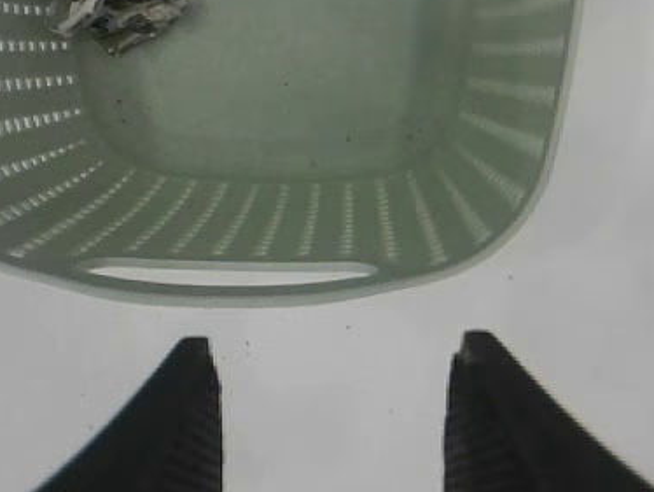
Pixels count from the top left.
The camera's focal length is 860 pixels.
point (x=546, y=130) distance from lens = 18.9 cm
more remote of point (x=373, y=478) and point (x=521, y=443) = Point (x=373, y=478)
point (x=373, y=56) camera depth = 27.2 cm
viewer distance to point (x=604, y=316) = 28.3 cm
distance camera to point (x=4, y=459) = 30.6 cm
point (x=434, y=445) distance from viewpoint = 29.5 cm
